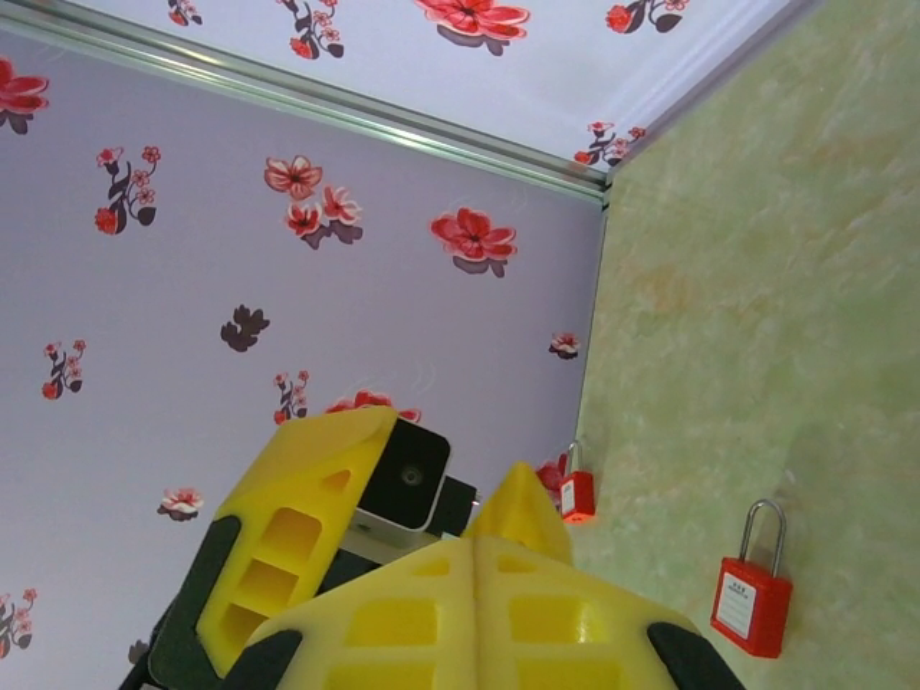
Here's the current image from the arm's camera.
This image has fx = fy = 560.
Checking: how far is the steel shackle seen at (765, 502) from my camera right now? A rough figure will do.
From the lens, the steel shackle seen at (765, 502) is about 36 centimeters away.
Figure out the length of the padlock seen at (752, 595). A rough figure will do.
The true length of the padlock seen at (752, 595), not its pixel size, is 9 centimeters.
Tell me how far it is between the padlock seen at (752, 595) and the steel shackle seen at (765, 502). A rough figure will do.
The real-world distance between the padlock seen at (752, 595) and the steel shackle seen at (765, 502) is approximately 6 centimeters.
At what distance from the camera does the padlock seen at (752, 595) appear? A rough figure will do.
Along the camera's viewing axis, the padlock seen at (752, 595) is 33 centimeters out.
